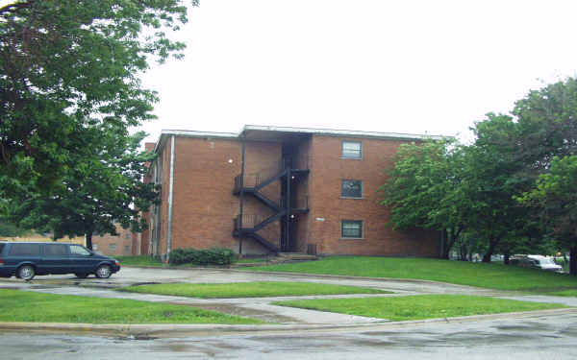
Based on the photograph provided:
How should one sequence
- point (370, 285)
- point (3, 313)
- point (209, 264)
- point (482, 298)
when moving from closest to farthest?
point (3, 313)
point (482, 298)
point (370, 285)
point (209, 264)

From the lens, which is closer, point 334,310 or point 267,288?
point 334,310

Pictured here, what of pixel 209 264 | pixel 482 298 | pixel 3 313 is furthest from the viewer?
pixel 209 264

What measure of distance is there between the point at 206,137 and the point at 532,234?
20509mm

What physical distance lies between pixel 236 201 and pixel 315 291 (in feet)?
68.7

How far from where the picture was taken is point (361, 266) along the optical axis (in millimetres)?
29844

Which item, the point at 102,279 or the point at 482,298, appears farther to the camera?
the point at 102,279

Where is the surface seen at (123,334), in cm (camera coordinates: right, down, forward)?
(-285, 267, 994)

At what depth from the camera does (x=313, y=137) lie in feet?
120

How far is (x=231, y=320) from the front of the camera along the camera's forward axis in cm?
1117

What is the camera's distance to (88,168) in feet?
47.2

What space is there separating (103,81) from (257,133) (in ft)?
73.7

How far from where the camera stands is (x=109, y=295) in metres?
16.2

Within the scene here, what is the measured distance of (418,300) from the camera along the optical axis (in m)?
15.4

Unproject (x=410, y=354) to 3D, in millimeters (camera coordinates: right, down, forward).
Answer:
(1709, 2459, 8094)

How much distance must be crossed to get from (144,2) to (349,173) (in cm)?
2293

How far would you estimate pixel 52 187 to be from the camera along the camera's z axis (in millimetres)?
14047

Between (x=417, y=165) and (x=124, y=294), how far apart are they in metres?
22.8

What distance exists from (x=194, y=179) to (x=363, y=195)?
36.1 feet

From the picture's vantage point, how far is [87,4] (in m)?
13.7

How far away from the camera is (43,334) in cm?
987

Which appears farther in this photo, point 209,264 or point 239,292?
point 209,264

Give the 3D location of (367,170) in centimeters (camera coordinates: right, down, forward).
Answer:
(517, -63, 3753)
